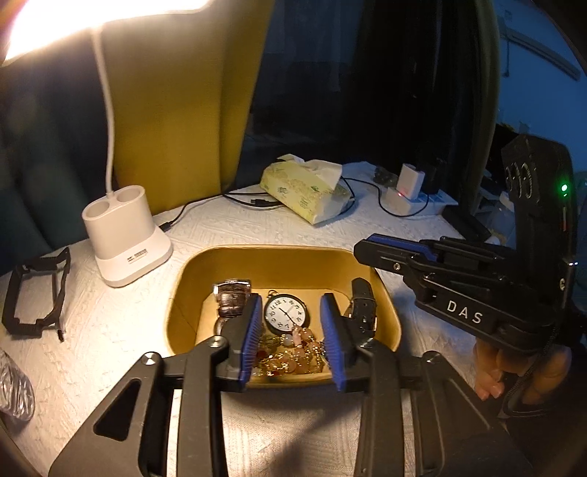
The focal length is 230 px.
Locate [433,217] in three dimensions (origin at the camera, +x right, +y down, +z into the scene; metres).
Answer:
(0.295, -0.047, 0.399)

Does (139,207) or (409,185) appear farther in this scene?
(409,185)

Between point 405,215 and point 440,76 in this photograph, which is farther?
point 440,76

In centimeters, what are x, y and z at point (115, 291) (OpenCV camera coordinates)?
(-19.7, 5.8, 19.2)

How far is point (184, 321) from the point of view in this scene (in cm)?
15.2

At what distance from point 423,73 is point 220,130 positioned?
0.901 meters

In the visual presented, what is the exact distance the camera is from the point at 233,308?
13.0 centimetres

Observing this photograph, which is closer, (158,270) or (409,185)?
(158,270)

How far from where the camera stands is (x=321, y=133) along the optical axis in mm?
492

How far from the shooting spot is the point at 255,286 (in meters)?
0.219

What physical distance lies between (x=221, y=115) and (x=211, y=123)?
0.071 ft

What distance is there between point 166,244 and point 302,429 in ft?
0.807

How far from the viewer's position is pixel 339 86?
455 mm

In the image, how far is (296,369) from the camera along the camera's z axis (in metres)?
0.142

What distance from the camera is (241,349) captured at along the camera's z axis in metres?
0.075

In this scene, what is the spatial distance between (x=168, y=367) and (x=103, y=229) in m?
0.221

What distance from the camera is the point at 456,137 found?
26.20 inches

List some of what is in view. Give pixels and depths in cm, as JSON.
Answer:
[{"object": "white-faced pocket watch", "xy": [285, 314], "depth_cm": 19.1}, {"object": "gold tray", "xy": [279, 253], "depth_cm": 20.2}, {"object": "tissue pack", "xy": [308, 191], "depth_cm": 30.4}]
